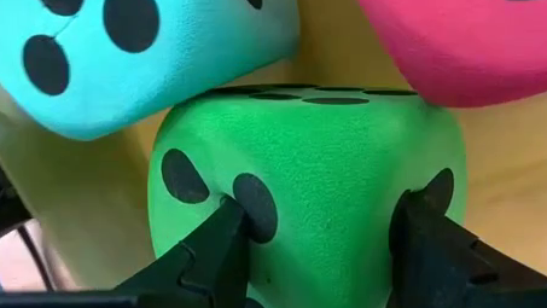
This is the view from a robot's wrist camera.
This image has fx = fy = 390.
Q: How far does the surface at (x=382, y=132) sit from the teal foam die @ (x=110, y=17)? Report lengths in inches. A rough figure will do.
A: Close to 3 in.
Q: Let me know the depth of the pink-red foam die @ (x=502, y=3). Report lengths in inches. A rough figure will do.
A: 3 in from the camera.
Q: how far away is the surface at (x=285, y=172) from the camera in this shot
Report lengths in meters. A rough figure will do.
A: That's 0.09 m.
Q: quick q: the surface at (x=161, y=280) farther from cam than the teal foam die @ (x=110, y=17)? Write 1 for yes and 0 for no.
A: 0
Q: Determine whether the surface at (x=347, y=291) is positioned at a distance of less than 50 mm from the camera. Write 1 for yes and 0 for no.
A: 0
